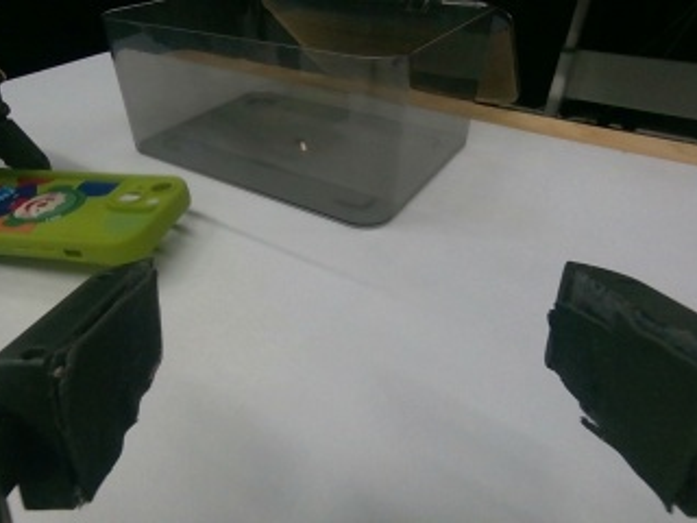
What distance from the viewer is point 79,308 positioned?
2.72 inches

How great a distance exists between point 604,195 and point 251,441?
27.8 cm

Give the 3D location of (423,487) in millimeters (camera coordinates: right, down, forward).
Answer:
(25, 77, 165)

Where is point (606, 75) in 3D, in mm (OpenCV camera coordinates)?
(782, -569, 1512)

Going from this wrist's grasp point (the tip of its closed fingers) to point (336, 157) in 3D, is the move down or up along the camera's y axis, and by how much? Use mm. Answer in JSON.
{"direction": "up", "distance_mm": 64}

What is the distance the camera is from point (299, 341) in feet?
0.702

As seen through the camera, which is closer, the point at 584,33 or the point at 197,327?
the point at 197,327

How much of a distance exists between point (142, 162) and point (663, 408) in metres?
0.357

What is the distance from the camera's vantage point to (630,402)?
7.6cm

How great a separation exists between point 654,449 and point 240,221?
248 millimetres

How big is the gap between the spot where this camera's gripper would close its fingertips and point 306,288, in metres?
0.132

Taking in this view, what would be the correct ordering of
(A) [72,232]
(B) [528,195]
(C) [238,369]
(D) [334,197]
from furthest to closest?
(B) [528,195]
(D) [334,197]
(A) [72,232]
(C) [238,369]

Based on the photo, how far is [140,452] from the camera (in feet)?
0.551

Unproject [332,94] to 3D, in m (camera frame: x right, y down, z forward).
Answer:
(-0.009, -0.086, 0.245)

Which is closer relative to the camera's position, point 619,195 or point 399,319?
point 399,319

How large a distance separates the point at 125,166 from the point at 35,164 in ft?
0.220

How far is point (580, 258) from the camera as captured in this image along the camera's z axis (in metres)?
0.272

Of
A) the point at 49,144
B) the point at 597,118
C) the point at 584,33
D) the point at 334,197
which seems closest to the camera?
the point at 334,197

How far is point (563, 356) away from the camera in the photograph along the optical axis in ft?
0.307

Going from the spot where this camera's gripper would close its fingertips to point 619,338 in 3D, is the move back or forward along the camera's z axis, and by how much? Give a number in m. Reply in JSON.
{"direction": "back", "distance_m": 0.034}

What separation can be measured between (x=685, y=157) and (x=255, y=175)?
1.180 ft

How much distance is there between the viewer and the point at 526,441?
0.181 meters

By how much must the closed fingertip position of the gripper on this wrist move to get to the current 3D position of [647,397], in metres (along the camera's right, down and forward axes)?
(0.045, 0.014, -0.039)

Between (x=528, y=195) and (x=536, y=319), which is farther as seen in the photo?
(x=528, y=195)

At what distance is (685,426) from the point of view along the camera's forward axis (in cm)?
6.7

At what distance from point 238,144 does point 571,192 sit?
223mm

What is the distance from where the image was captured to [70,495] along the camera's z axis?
61 mm
